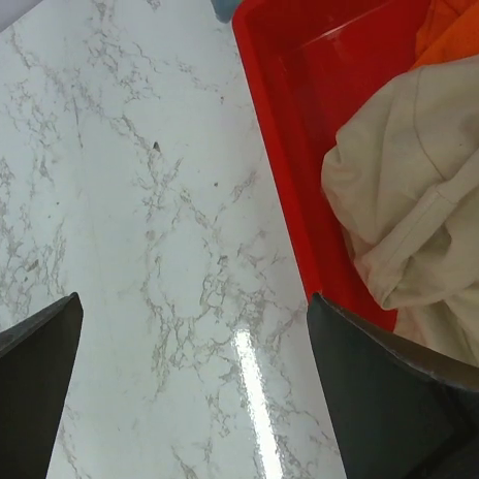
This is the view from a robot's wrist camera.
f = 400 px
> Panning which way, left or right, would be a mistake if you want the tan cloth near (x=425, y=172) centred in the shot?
Left.
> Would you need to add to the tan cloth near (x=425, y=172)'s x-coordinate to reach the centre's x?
No.
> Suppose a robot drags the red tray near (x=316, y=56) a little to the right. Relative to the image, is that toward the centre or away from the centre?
Away from the centre.
